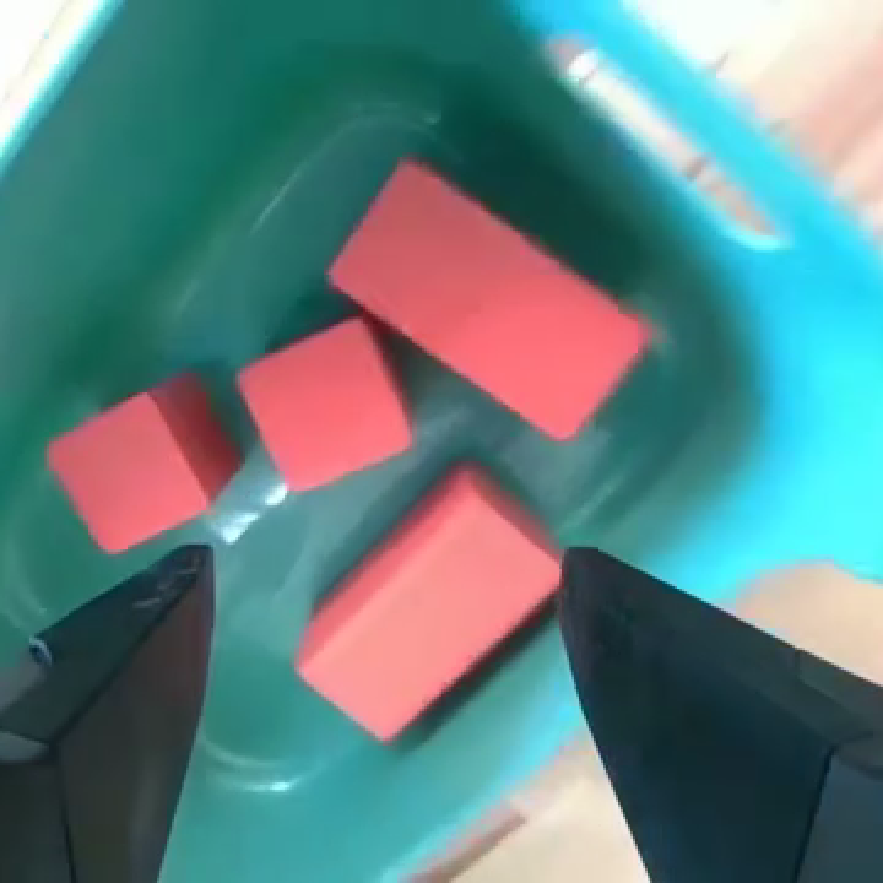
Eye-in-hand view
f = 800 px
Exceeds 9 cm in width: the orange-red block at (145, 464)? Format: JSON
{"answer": false}
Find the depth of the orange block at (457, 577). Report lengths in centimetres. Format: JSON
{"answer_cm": 17.6}
